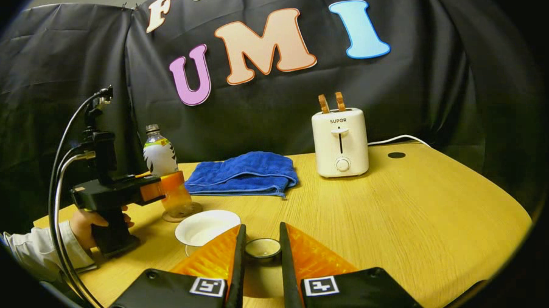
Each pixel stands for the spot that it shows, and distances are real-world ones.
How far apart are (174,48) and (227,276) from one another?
1070mm

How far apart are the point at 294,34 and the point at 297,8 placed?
0.463ft

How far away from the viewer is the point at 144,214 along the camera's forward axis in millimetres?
368

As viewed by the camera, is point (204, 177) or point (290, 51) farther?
point (290, 51)

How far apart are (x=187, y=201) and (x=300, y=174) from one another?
0.978 ft

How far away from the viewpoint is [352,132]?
384 mm

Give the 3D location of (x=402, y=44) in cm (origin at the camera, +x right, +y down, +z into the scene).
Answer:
(44.8, -41.6, 45.1)

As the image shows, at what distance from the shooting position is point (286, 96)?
684 millimetres

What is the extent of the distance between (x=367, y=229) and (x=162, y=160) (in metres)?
0.356

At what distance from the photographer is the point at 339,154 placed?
40.9cm

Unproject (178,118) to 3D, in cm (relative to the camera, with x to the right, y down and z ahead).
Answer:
(-48.4, -19.7, 87.8)

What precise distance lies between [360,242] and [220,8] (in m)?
1.037

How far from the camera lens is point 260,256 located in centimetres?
11.4

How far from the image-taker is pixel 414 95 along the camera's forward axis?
1.656 ft

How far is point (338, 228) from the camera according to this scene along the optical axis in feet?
0.859

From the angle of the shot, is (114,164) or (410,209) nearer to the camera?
(114,164)

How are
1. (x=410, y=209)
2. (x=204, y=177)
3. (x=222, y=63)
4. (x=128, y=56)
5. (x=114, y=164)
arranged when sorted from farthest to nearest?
(x=128, y=56)
(x=222, y=63)
(x=204, y=177)
(x=410, y=209)
(x=114, y=164)

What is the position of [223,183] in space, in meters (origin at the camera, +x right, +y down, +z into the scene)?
(-0.129, 0.086, 0.480)

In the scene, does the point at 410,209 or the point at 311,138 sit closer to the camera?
the point at 410,209

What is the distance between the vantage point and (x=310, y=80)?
63.5cm

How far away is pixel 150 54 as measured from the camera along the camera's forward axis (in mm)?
807

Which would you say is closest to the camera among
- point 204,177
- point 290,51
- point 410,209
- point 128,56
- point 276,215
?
point 410,209

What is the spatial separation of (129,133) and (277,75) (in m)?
1.021
